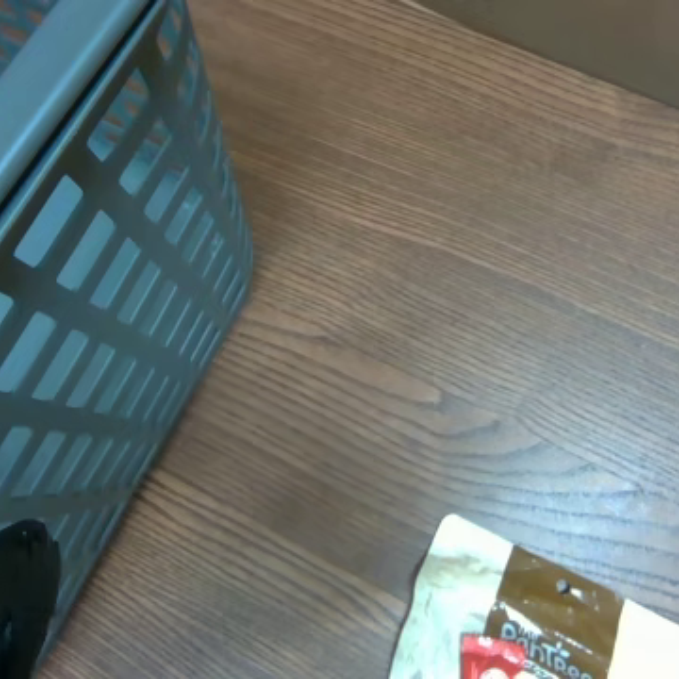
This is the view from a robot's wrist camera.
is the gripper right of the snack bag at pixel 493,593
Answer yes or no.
no
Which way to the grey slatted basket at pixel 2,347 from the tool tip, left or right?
left
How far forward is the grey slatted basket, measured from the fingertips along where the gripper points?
85 mm
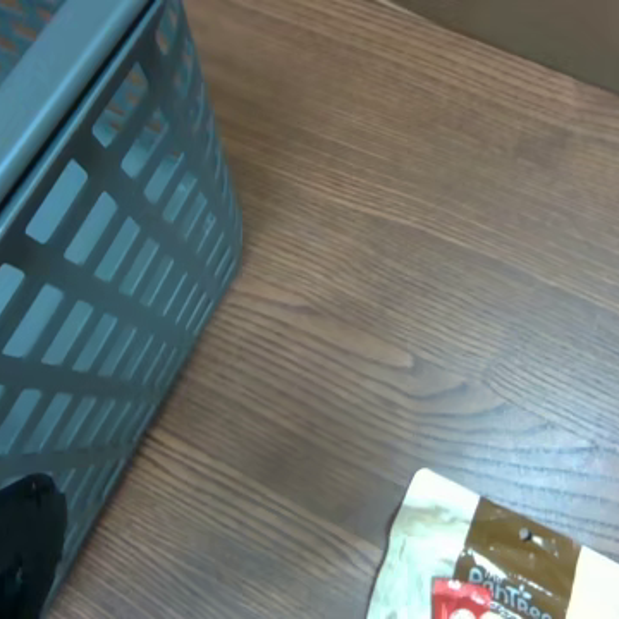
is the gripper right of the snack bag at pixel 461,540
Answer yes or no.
no
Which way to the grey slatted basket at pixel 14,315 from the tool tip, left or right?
left
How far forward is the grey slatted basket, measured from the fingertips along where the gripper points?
85 mm
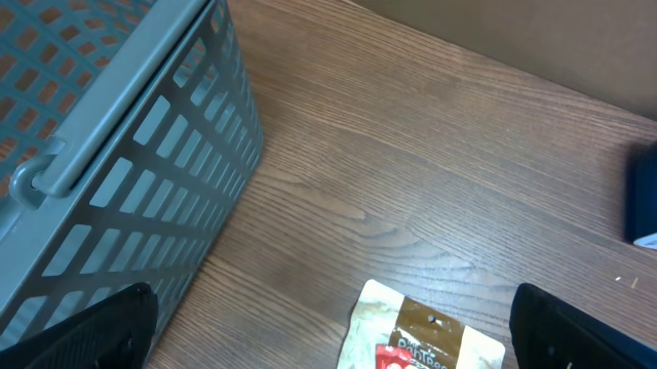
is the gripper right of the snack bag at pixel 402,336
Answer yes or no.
no
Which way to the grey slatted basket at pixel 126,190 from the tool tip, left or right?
left
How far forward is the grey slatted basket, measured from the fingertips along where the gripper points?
86 mm
